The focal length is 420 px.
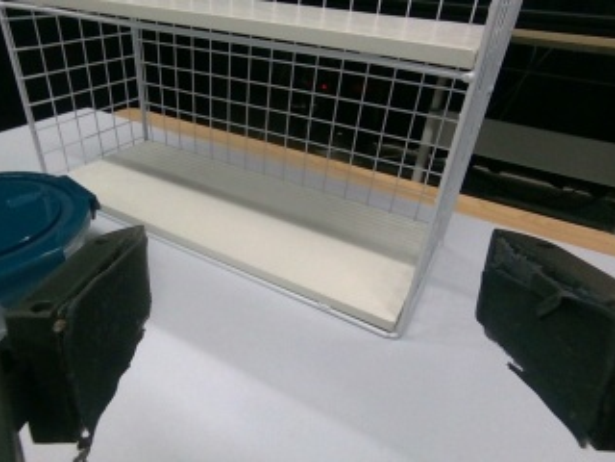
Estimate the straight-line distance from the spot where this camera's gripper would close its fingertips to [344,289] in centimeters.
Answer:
22.7

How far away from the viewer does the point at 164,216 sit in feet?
1.302

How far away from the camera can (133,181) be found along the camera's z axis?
0.448m

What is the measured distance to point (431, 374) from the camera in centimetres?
29.0

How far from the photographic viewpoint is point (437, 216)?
0.895ft

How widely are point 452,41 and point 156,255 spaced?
0.924ft

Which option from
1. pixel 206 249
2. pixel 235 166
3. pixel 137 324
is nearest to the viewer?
pixel 137 324

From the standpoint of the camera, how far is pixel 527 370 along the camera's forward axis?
0.082 meters

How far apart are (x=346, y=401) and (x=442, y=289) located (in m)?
0.149

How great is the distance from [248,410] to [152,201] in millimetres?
252

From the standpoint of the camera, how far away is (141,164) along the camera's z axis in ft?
1.595

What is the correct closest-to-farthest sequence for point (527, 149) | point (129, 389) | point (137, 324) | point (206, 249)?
1. point (137, 324)
2. point (129, 389)
3. point (206, 249)
4. point (527, 149)

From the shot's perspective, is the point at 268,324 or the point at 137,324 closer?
the point at 137,324

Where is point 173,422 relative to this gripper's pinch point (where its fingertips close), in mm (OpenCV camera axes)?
(-77, 105, 124)

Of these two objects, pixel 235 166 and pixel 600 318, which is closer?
pixel 600 318

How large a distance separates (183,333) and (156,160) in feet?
0.905

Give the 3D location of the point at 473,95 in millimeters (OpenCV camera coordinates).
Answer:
(89, -73, 232)

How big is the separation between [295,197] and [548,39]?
0.984 meters

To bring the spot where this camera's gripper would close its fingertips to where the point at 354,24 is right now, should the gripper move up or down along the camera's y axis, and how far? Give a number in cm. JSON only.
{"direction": "up", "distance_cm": 14.5}

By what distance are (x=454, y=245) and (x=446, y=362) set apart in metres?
0.160

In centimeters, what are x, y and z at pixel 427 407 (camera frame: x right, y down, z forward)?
(7.4, 11.0, 26.7)

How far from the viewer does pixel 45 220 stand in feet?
0.902

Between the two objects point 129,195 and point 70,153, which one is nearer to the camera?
point 129,195

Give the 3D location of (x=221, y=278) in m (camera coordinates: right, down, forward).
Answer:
(-0.073, 0.040, 0.349)

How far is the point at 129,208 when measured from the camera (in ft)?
1.317

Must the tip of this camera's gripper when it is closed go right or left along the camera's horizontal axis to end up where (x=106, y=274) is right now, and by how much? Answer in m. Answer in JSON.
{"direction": "left", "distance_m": 0.037}

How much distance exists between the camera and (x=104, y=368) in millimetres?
75
